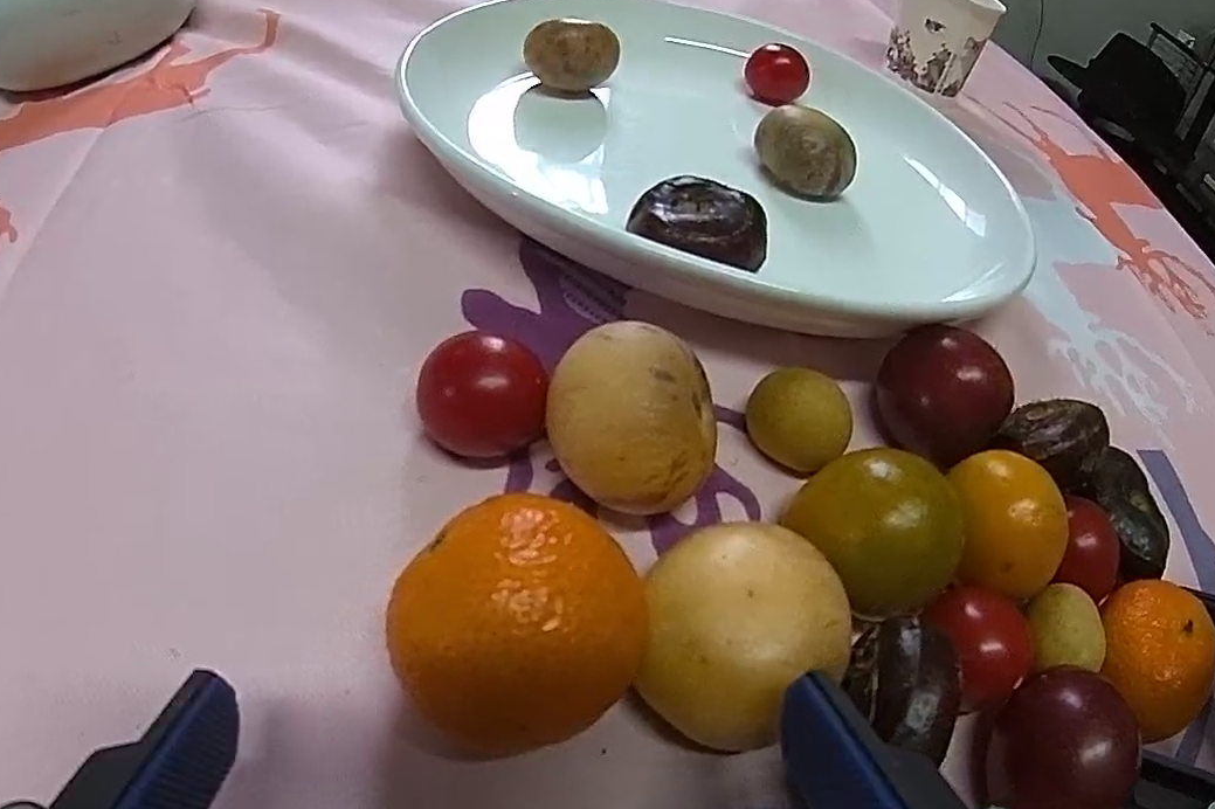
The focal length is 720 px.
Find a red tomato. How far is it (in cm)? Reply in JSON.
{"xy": [477, 385], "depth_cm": 15.6}
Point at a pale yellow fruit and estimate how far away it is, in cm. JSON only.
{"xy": [750, 607], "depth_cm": 12.2}
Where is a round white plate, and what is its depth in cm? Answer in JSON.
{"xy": [931, 237], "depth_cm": 24.1}
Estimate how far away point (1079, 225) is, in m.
0.283
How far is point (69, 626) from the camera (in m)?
0.135
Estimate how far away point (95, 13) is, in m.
0.263
